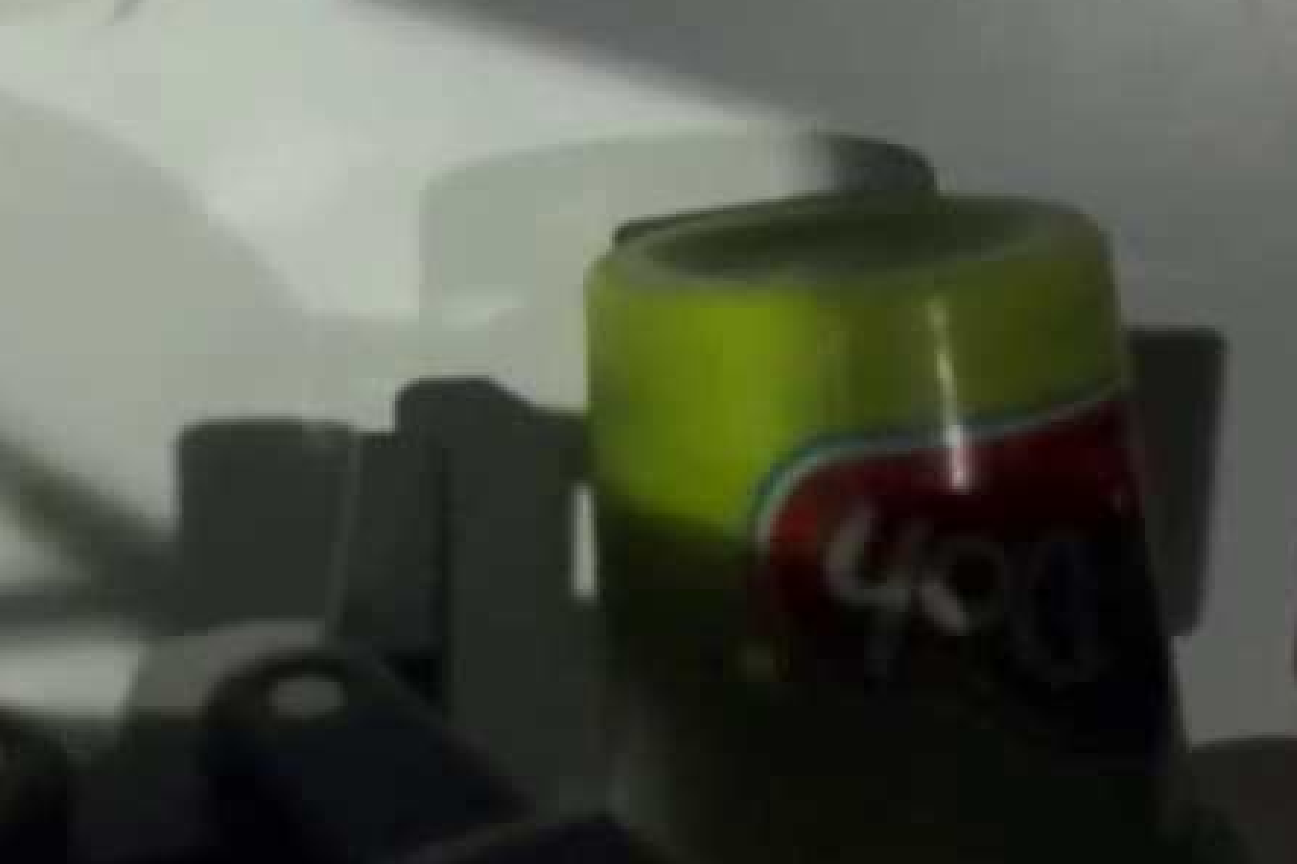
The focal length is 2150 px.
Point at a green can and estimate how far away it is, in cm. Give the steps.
Location: (911, 622)
Endpoints: (591, 654), (1154, 577)
Span in the image = √((1154 - 591)² + (654 - 577)²) = 568 px
Actual span ≈ 3.9 cm
Depth = focal length × actual span / span in the image = 2150 × 3.9 / 568 = 14.8 cm
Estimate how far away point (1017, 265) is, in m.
0.143
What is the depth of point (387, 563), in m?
0.139
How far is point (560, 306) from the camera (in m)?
0.174
